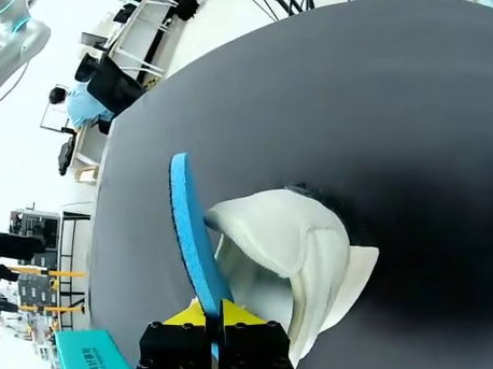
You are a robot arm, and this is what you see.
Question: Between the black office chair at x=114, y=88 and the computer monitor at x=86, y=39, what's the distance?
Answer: It's about 1292 mm.

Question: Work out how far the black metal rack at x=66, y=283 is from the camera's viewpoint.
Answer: I'd say 2572 mm.

